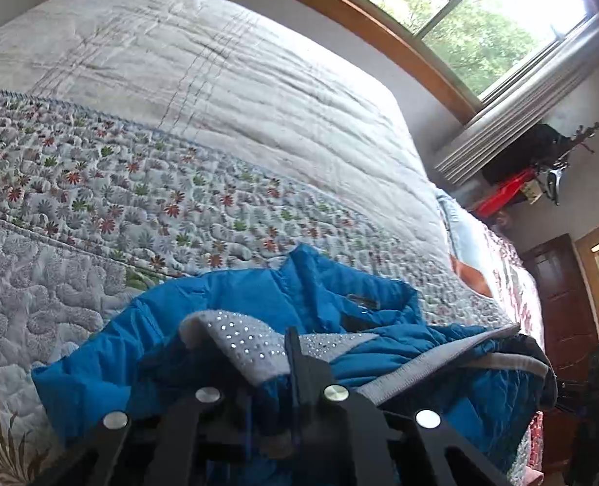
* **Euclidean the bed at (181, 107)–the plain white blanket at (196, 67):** 12 cm.
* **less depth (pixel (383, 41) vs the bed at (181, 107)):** The bed at (181, 107).
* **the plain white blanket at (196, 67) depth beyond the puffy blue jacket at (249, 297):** 16 cm.
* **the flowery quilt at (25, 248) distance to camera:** 16 cm.
